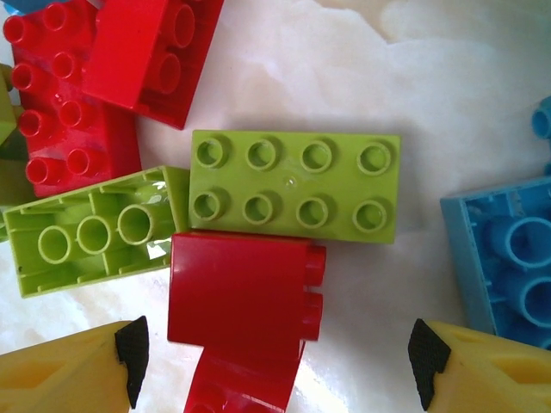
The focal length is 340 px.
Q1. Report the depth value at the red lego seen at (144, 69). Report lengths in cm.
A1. It's 9.7cm away.

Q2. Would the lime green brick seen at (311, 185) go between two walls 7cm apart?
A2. yep

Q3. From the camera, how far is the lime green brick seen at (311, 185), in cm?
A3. Close to 10.0cm.

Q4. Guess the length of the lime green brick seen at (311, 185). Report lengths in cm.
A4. About 6.2cm.

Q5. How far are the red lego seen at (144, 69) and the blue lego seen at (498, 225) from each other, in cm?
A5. Straight line: 10.9cm.

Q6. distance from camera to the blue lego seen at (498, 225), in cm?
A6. I'd say 9.3cm.

